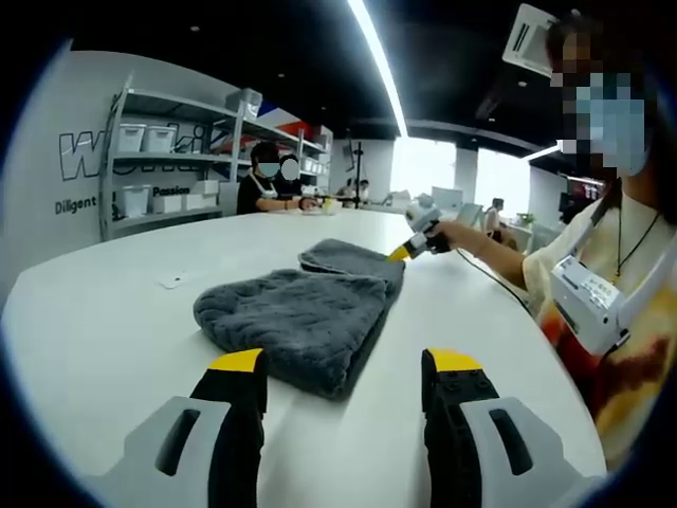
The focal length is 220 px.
Q1. i need the depth for point [316, 315]
[meters] Leave out the unit.
A1. 0.226

Q2. Is the camera more than 1 m away from point [289, 251]? Reply YES or NO.
A2. NO

Q3. Measure the straight-line distance from point [324, 227] to point [289, 251]. [meters] Leave out the unit.
A3. 0.416

Q4. How far is point [316, 315] to point [443, 74], in meters? Leave out the unit.
A4. 3.990

Q5. How much is the distance from point [517, 209] to point [360, 249], in meters? Leave out the unit.
A5. 6.691

Q6. Tell me how far into the scene point [360, 249] sits, measured from the camera. [meters] Leave out the unit.
A6. 0.454

Q7. Determine whether point [324, 227] or point [172, 176] is closer to the camera.
A7. point [324, 227]

Q8. What's the range from the camera to point [517, 209], in meters? Leave out the unit.
A8. 4.819

